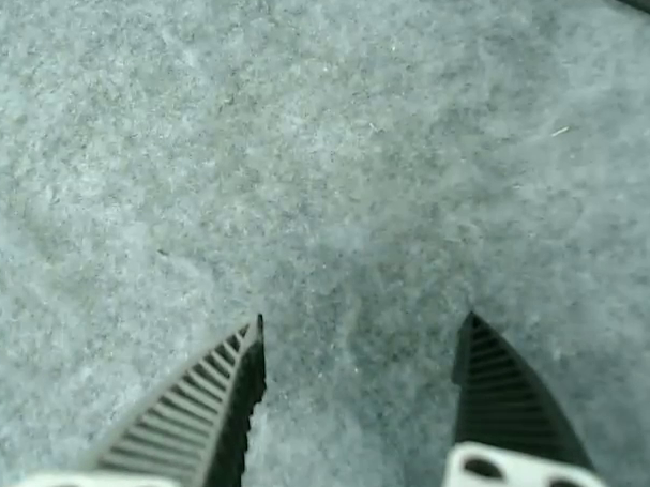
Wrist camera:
| farther from camera (the spot at x=29, y=294 vs the spot at x=267, y=338) | spot at x=29, y=294 |
| viewer distance to the spot at x=409, y=79 (mm) | 163 |
| the spot at x=88, y=147 or the spot at x=541, y=261 farther away | spot at x=88, y=147 |
